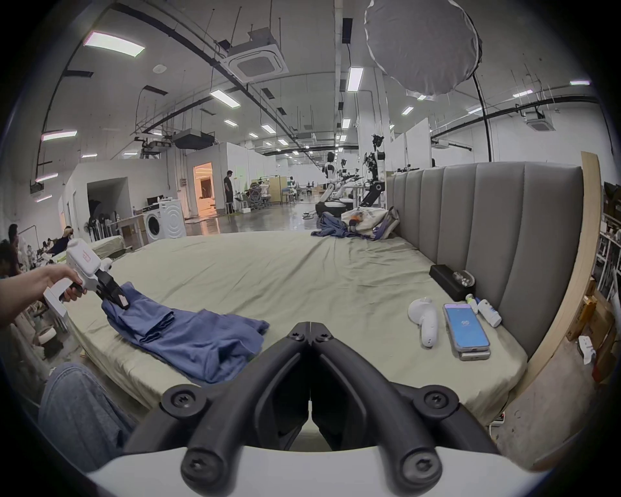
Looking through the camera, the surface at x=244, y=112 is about 563.3 centimeters away.
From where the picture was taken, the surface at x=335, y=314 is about 39.4 centimeters away.
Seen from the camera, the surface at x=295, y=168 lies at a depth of 715.7 centimeters.
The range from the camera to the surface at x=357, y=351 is 28.9 centimeters.
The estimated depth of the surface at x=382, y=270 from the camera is 58.1 centimeters.
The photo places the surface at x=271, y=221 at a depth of 454.7 centimeters.
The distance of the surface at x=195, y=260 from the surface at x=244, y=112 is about 757.7 centimeters.
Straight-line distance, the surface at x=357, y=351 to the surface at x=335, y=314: 11.4 centimeters.
